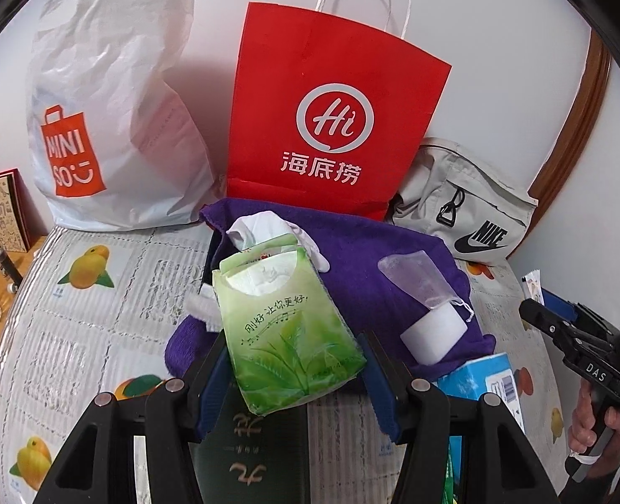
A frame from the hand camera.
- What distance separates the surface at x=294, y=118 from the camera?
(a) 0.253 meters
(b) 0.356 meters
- (a)
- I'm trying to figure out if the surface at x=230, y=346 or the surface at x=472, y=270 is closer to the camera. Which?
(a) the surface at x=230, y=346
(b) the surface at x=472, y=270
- (a)
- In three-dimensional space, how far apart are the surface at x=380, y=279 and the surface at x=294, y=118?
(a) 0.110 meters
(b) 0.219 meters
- (b)
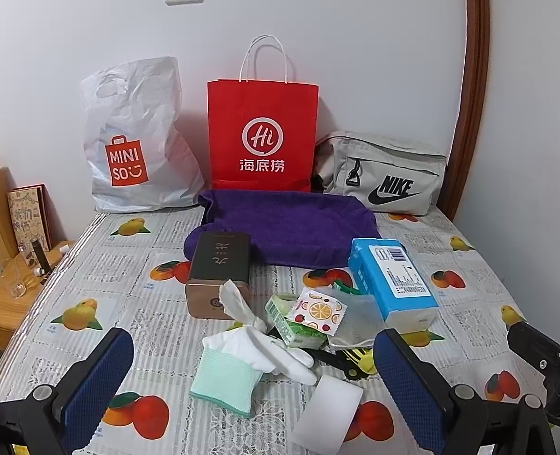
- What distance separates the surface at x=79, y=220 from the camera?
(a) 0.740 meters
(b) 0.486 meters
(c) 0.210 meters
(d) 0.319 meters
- (a)
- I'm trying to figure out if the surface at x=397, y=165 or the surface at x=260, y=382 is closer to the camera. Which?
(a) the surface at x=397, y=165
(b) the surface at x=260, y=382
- (b)
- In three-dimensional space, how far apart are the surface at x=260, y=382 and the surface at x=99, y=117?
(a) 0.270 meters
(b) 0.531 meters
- (b)
